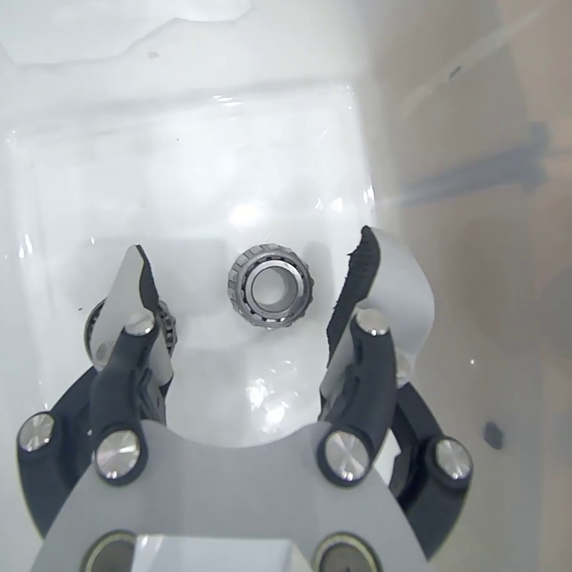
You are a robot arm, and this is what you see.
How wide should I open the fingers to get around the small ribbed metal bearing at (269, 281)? 3.8cm
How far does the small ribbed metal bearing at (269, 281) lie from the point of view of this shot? 13.8cm
